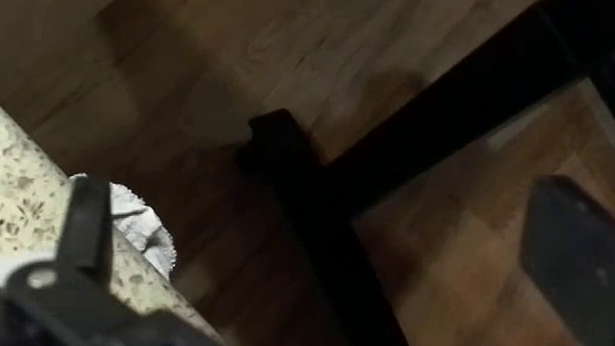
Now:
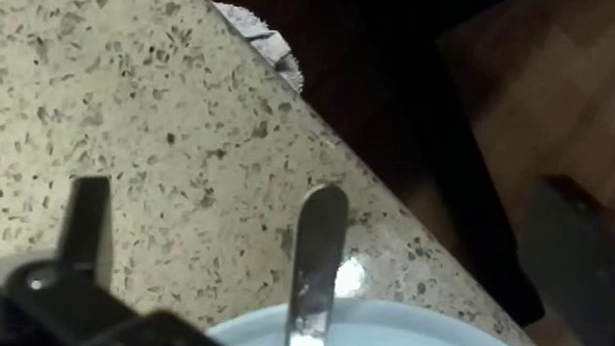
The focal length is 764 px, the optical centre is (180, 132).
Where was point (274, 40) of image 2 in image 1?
[147, 215]
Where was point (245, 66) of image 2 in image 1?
hidden
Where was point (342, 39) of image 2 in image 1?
[263, 222]
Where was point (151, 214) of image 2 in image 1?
out of view
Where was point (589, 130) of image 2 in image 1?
[510, 310]
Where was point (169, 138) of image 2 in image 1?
hidden
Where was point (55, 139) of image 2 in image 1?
out of view
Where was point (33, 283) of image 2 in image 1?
on the gripper
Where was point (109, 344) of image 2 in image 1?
on the gripper
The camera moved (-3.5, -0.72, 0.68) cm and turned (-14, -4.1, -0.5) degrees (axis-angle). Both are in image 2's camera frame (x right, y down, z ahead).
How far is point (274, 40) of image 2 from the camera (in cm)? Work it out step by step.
In image 1: (147, 215)
Lens distortion: small
Corrected for the turn = (147, 215) rotated by (14, 4.1, 0.5) degrees = (202, 27)
Disparity in x = 202 - 274 = -72 px
Pixels from centre = 202 - 180 = 22 px
Depth = (focal length * move right - pixels from centre * move ahead) / disparity = (764 * (-3.5) - 22 * 0.68) / (-72) = (-2674 - 14.96) / (-72) = -2688.96 / (-72) = 37.3 cm
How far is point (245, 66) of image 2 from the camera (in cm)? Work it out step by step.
In image 1: hidden, so can't triangulate
Depth by eye: about 28.7 cm
